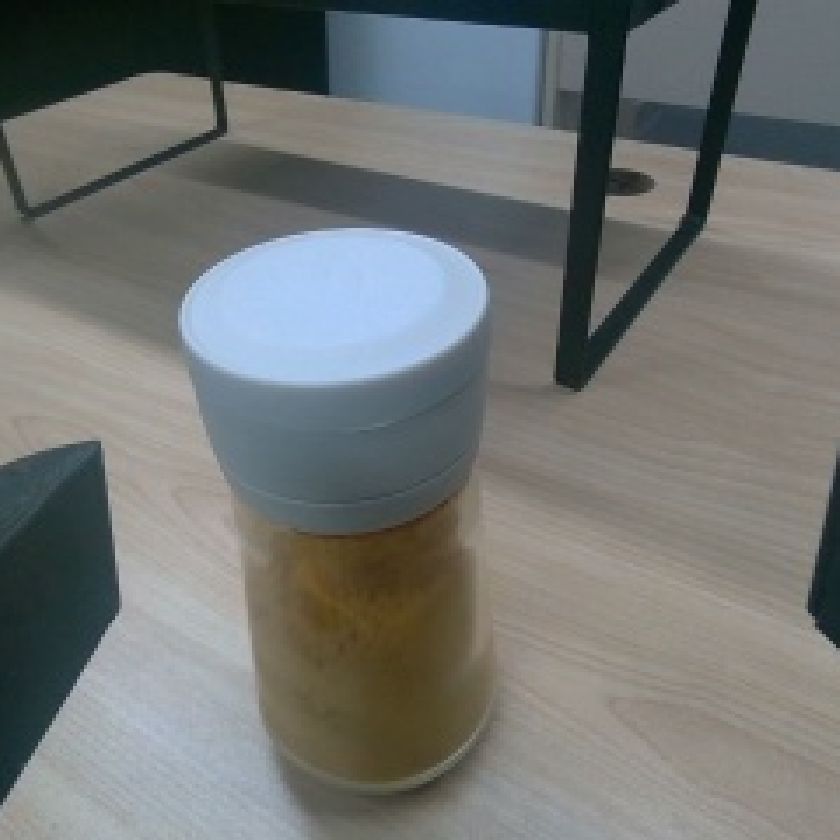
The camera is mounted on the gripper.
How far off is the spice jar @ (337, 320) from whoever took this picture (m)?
About 0.161 m
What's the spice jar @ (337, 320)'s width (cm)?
About 6.0 cm
